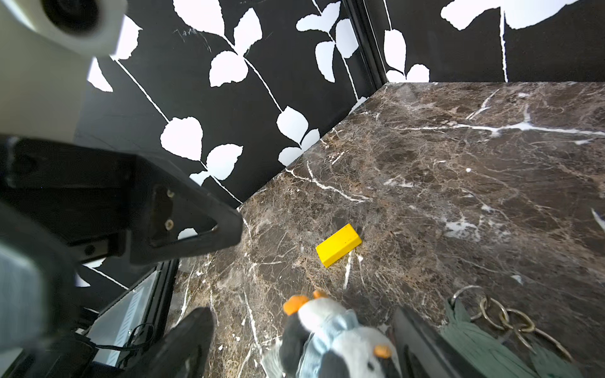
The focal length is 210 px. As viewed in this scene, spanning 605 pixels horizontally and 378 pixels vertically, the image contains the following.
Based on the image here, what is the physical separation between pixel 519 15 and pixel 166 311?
738 millimetres

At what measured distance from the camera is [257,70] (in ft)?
1.62

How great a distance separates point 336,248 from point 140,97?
0.49 meters

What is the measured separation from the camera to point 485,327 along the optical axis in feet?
0.56

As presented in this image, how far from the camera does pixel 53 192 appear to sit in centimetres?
10.0

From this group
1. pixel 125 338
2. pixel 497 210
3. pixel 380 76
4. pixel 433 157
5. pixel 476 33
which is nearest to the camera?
pixel 497 210

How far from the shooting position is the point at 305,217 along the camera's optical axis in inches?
15.08

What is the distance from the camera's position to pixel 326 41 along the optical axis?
0.51 meters

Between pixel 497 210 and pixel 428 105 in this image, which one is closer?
pixel 497 210

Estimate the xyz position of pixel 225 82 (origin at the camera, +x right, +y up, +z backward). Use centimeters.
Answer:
(-17.0, 23.9, -48.3)

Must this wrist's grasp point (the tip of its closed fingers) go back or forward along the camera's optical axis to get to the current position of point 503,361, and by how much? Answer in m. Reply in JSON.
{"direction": "forward", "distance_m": 0.058}

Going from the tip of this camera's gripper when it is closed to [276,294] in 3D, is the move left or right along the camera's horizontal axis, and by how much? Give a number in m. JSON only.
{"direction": "left", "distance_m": 0.034}

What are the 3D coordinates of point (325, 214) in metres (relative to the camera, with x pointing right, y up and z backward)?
(0.044, -0.032, -0.358)

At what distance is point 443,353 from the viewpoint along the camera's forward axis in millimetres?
65

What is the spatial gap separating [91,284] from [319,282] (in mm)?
658

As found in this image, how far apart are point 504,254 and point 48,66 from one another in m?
0.33

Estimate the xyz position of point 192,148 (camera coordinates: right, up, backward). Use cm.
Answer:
(-26.3, 10.4, -51.6)

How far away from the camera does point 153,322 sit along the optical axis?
423 millimetres

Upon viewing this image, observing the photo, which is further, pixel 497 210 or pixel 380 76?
pixel 380 76

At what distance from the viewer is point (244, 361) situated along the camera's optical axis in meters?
0.27

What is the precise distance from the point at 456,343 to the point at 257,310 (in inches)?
9.24

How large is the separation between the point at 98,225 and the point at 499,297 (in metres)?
0.29

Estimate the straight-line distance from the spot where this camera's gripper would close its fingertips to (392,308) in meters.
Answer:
0.16

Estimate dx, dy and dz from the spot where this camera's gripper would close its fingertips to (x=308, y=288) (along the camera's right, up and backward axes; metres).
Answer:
(0.011, -0.067, -0.187)

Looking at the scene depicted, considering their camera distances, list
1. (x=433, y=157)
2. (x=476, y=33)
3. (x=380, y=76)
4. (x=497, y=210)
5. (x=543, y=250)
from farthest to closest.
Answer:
(x=380, y=76), (x=476, y=33), (x=433, y=157), (x=497, y=210), (x=543, y=250)

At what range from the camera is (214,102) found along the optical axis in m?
0.49

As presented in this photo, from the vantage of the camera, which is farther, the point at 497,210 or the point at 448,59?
the point at 448,59
